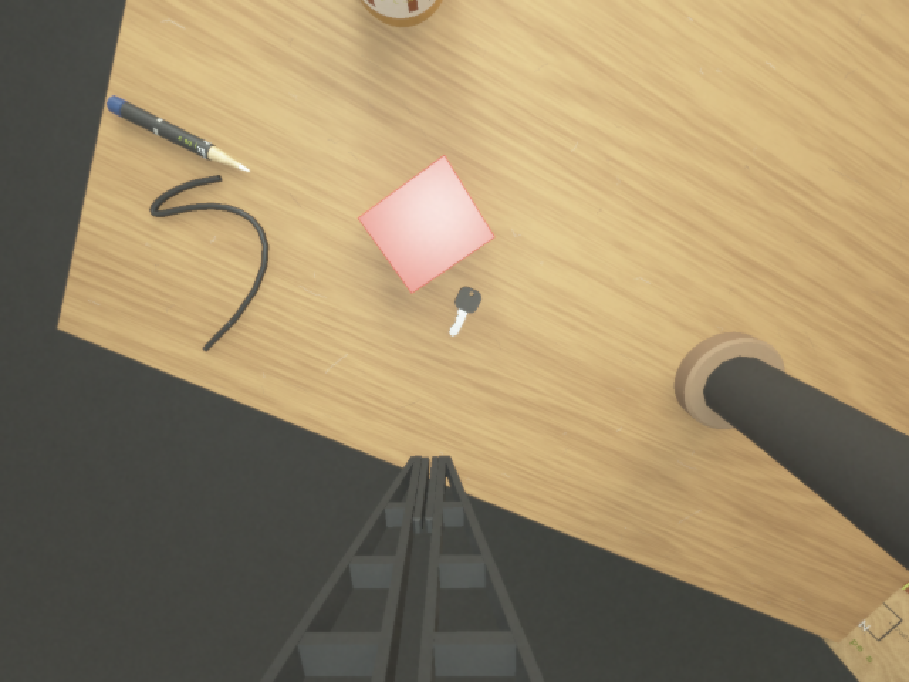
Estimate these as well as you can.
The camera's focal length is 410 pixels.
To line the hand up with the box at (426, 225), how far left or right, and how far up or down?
2cm to the left; 5cm up
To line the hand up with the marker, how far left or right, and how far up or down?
20cm to the left; 11cm up
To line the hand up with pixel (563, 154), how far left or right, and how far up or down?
9cm to the right; 10cm up
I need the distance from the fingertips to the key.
about 25cm
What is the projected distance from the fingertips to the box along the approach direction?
about 21cm
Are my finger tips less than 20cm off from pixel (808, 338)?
nope
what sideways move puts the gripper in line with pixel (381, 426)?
7cm to the left
